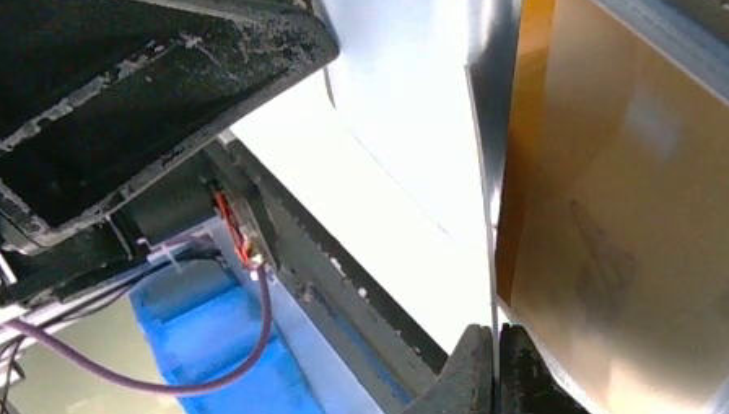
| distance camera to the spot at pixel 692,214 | 8.7 centimeters |
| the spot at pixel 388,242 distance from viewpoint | 25.8 centimeters |
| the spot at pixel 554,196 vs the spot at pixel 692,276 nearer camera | the spot at pixel 692,276 |
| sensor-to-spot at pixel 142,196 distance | 49.6 centimeters |
